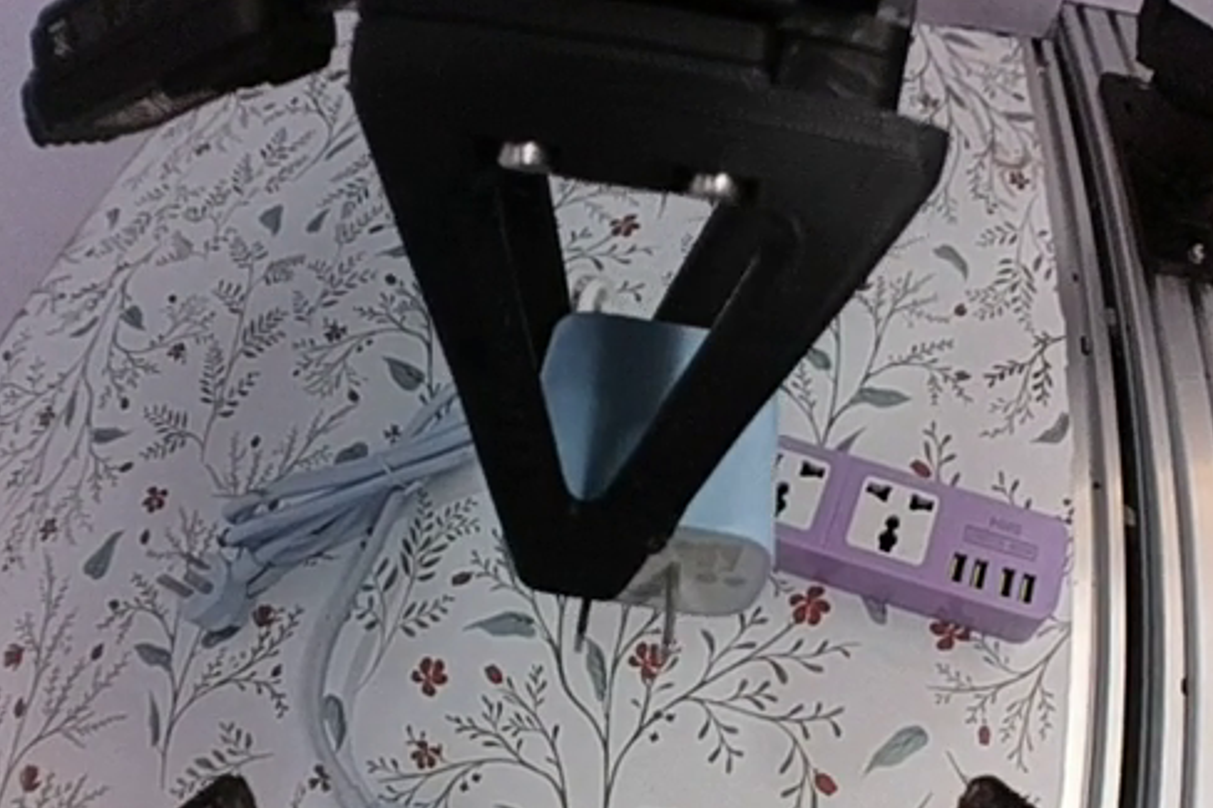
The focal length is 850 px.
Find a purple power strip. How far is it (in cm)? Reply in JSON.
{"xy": [935, 550], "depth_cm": 32.7}
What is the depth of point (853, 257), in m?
0.09
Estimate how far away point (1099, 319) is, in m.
0.42
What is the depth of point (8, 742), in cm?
35.3
